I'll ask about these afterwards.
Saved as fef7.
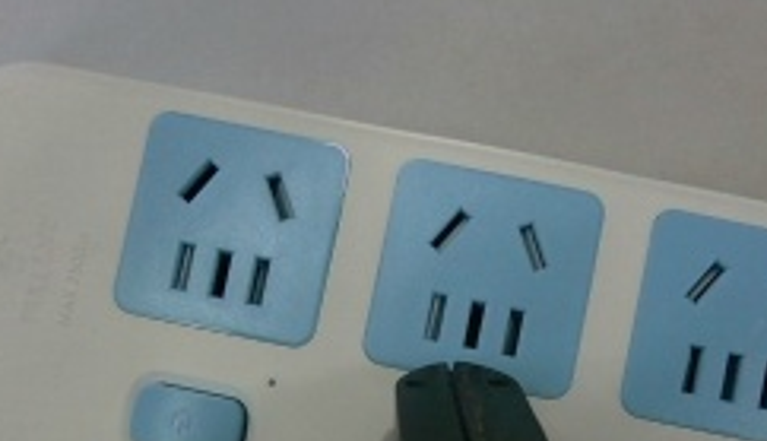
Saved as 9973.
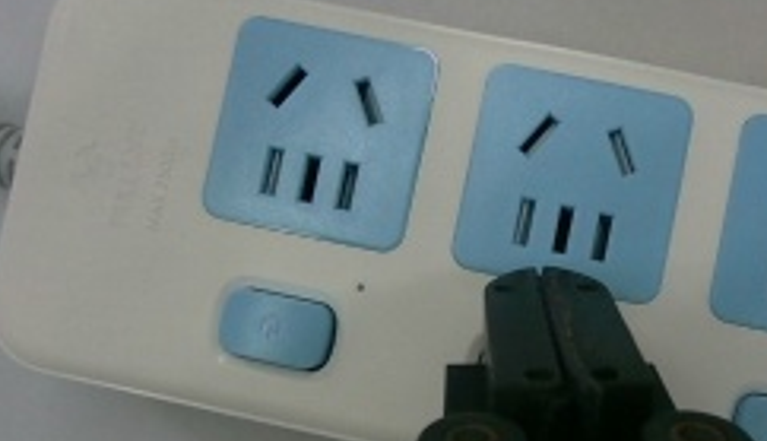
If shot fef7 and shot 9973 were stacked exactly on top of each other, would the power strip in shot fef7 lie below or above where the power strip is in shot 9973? below
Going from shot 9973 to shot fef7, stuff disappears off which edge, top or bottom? bottom
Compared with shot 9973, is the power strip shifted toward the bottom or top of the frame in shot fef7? bottom
